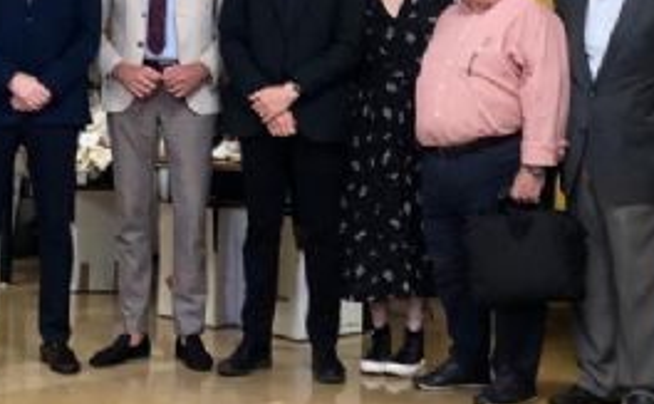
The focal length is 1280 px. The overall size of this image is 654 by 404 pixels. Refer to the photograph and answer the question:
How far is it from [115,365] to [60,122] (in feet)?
2.75

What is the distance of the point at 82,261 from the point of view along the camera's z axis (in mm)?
6106

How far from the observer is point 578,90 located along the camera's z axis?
3.78 meters

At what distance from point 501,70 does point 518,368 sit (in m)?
0.89

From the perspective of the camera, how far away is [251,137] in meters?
3.99

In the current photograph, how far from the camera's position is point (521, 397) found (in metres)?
3.92

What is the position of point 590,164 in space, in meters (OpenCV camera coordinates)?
(0.75, -0.11, 3.76)

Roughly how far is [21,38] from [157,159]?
643 millimetres

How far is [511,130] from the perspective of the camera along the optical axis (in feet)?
12.5

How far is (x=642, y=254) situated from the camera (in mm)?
3732

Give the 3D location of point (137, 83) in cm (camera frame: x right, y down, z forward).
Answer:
(-59, -37, 394)

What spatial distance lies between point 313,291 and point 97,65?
1.01m

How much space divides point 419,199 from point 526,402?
2.24 ft

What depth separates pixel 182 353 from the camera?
4.19 metres

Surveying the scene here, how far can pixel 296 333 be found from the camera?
4.97 m

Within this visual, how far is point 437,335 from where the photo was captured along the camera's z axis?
5.31 metres

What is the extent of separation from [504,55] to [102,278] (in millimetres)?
2990

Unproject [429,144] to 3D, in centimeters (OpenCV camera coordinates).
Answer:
(31, -17, 390)
